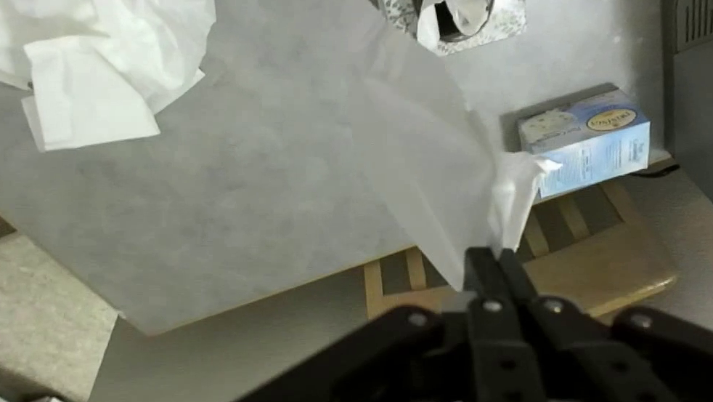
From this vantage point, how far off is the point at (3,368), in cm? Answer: About 232.9 centimetres.
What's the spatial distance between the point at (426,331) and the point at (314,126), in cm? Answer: It's about 56.0 centimetres.
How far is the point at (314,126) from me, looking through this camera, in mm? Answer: Close to 658 millimetres.
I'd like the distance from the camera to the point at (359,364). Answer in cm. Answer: 10.2 centimetres, roughly.
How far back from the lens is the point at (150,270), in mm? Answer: Roughly 813 millimetres.
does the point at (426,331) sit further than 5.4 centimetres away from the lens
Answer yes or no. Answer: Yes.
